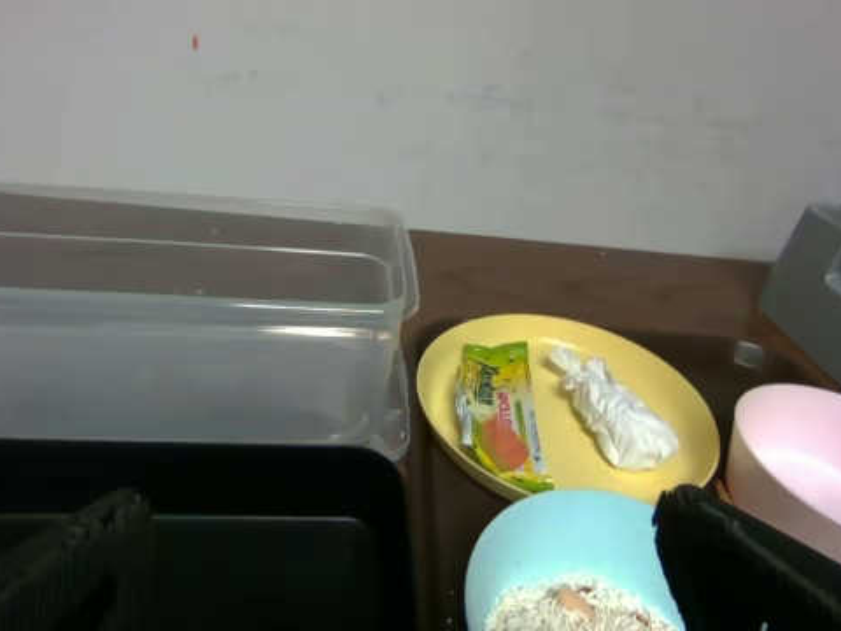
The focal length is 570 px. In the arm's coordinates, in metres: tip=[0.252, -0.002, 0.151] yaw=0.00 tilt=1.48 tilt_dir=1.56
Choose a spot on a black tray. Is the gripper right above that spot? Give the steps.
Black tray: at (282, 540)
Where the gripper would land: below the image
Error right in the image: about -0.039 m
Error up in the image: about 0.114 m
Image right, in the arm's axes = (cos(yaw), sin(yaw)) = (cos(0.00), sin(0.00)) = (1.000, 0.000)
Image up, in the arm's axes = (-sin(yaw), cos(yaw)) = (0.000, 1.000)
Move = error right * image right + error up * image up = -0.039 * (1.000, 0.000) + 0.114 * (0.000, 1.000) = (-0.039, 0.114) m
New position = tip + move = (0.252, -0.002) + (-0.039, 0.114) = (0.213, 0.112) m
Length of the move = sqrt((-0.039)^2 + 0.114^2) = 0.120 m
Lined up (within 0.02 m)? 0.120 >= 0.02, so no
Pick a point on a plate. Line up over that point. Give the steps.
Plate: at (579, 467)
Where the gripper would land: below the image
Error right in the image: about 0.121 m
Error up in the image: about 0.173 m
Image right, in the arm's axes = (cos(yaw), sin(yaw)) = (cos(0.00), sin(0.00)) = (1.000, 0.000)
Image up, in the arm's axes = (-sin(yaw), cos(yaw)) = (0.000, 1.000)
Move = error right * image right + error up * image up = 0.121 * (1.000, 0.000) + 0.173 * (0.000, 1.000) = (0.121, 0.173) m
New position = tip + move = (0.252, -0.002) + (0.121, 0.173) = (0.373, 0.171) m
Length of the move = sqrt(0.121^2 + 0.173^2) = 0.211 m
Already lined up (within 0.02 m)? 0.211 >= 0.02, so no
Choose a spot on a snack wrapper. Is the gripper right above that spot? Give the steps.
Snack wrapper: at (493, 379)
Where the gripper would land: below the image
Error right in the image: about 0.077 m
Error up in the image: about 0.239 m
Image right, in the arm's axes = (cos(yaw), sin(yaw)) = (cos(0.00), sin(0.00)) = (1.000, 0.000)
Image up, in the arm's axes = (-sin(yaw), cos(yaw)) = (0.000, 1.000)
Move = error right * image right + error up * image up = 0.077 * (1.000, 0.000) + 0.239 * (0.000, 1.000) = (0.077, 0.239) m
New position = tip + move = (0.252, -0.002) + (0.077, 0.239) = (0.329, 0.237) m
Length of the move = sqrt(0.077^2 + 0.239^2) = 0.251 m
Lined up (within 0.02 m)? 0.251 >= 0.02, so no
